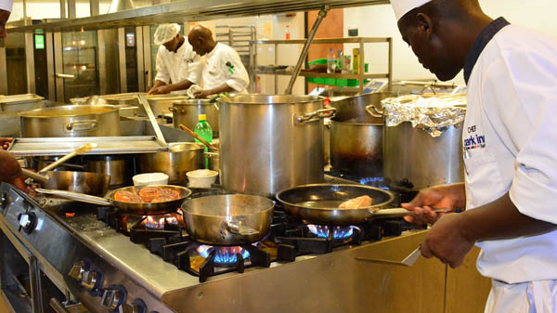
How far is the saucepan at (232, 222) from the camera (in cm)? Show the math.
Edges: (182, 216), (273, 216)
Real span: about 24.3 cm
Span in pixels = 273 - 182 = 91 px
Focal length: about 580 px
Distance = focal length * real span / span in pixels = 580 * 24.3 / 91 = 154.9 cm
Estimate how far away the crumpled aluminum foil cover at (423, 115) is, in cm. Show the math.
Edges: (382, 113), (466, 110)
Real span: about 27.4 cm
Span in pixels = sqrt((466 - 382)^2 + (113 - 110)^2) = 84 px
Distance = focal length * real span / span in pixels = 580 * 27.4 / 84 = 189.2 cm
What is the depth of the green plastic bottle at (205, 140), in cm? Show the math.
Edges: (202, 113), (206, 167)
Real span: about 27.6 cm
Span in pixels = sqrt((206 - 202)^2 + (167 - 113)^2) = 54 px
Distance = focal length * real span / span in pixels = 580 * 27.6 / 54 = 296.4 cm
